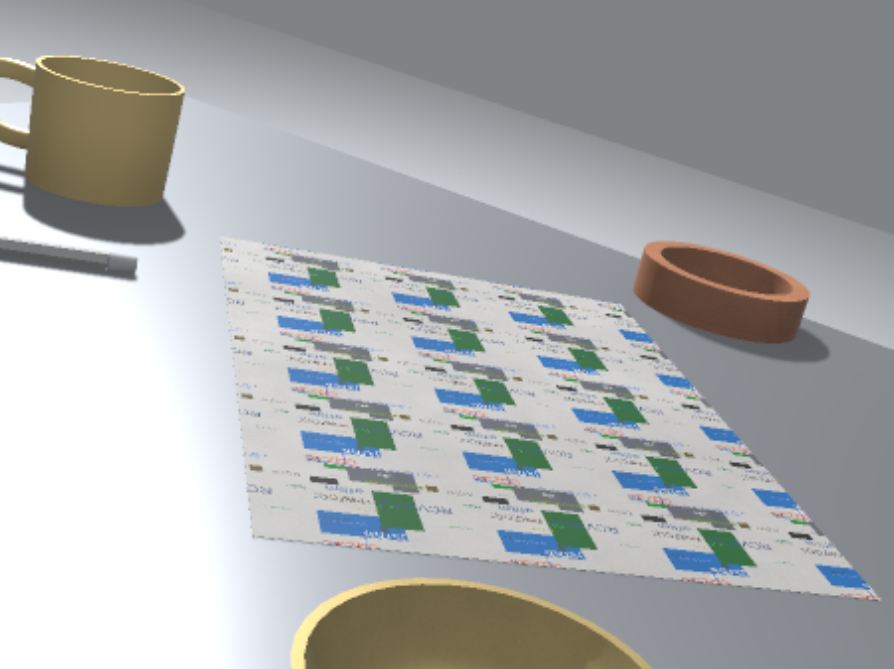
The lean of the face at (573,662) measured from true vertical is 40°.
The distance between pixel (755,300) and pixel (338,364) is 0.261 metres.
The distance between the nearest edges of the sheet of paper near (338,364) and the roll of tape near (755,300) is 0.019 metres.
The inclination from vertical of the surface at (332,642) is 36°.
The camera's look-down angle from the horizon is 18°.
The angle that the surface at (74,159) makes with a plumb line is 2°.
